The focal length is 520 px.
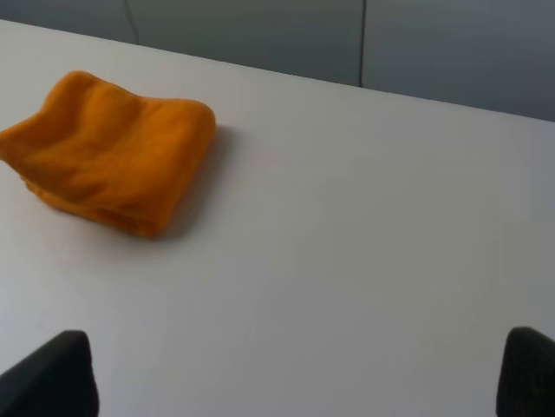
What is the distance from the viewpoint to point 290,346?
436 mm

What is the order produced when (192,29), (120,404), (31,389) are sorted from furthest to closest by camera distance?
(192,29) → (120,404) → (31,389)

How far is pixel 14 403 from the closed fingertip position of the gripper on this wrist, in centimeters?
5.8

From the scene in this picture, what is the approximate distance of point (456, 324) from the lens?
43.6 cm

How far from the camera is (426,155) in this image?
557mm

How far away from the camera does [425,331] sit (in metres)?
0.43

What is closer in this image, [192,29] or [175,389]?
[175,389]

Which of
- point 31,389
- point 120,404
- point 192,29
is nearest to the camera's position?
point 31,389

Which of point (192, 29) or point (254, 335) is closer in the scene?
point (254, 335)

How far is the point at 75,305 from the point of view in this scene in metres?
0.48

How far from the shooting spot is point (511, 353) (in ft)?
0.37

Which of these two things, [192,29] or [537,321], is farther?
[192,29]

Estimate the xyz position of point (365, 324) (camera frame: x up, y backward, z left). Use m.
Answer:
(-0.095, -0.443, -0.076)

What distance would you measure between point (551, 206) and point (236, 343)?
0.32 m

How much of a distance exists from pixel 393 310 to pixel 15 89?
0.56m

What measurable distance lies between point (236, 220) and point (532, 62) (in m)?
0.45

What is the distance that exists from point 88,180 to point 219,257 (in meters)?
0.14

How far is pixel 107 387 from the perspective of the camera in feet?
1.41

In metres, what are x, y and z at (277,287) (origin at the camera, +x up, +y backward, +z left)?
(-0.068, -0.472, -0.002)

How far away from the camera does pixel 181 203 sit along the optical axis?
54.6cm

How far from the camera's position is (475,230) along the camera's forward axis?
0.49 m

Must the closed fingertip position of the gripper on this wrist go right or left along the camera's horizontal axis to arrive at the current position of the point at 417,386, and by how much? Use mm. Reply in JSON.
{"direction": "right", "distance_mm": 105}

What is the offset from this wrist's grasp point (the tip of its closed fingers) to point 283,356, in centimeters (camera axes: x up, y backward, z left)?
(-8.8, -31.2, -0.2)

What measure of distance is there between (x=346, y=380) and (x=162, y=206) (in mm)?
227

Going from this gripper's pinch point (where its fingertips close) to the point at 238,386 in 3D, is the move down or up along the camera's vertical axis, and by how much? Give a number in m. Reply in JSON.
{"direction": "down", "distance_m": 0.108}

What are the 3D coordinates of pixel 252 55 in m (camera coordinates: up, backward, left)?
(0.257, -0.860, 0.037)

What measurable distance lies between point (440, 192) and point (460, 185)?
0.073 ft
